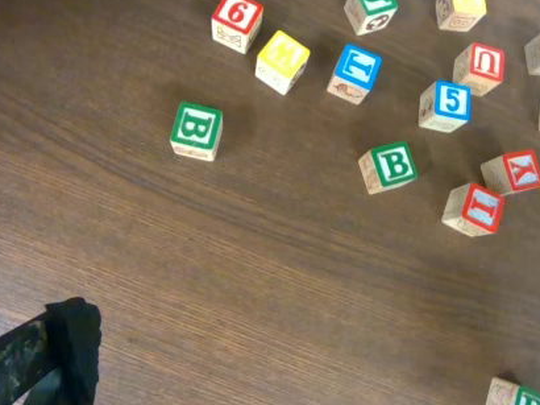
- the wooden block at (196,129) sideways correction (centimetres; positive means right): -7.8
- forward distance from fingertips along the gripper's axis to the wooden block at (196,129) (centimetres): 20.8
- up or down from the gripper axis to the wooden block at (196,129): down
